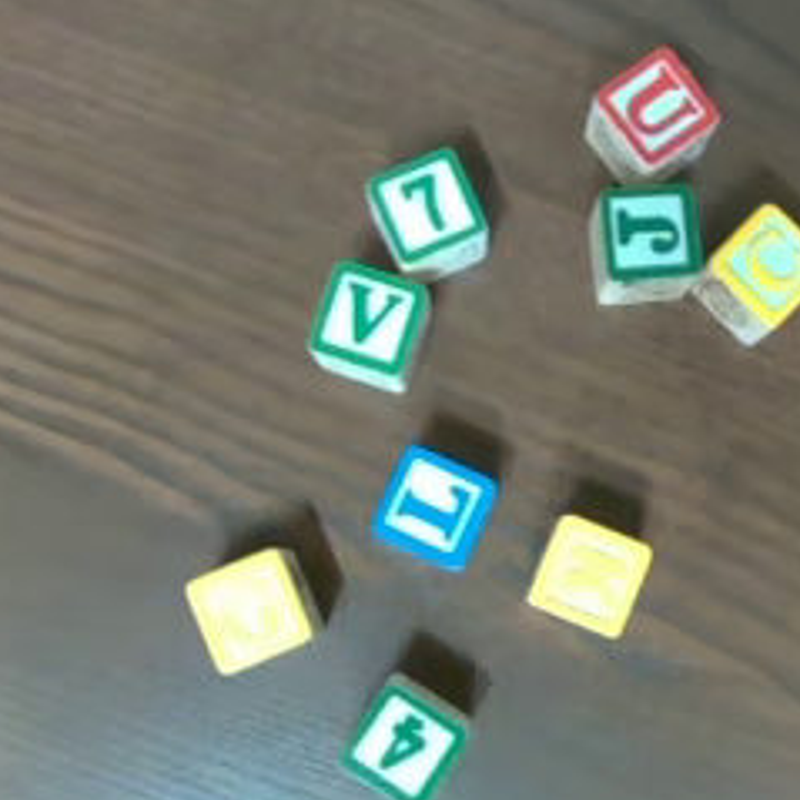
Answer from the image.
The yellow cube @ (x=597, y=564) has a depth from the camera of 33.5 cm.
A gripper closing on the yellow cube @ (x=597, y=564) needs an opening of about 3.1 cm.
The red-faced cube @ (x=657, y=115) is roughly 3.7 cm across.
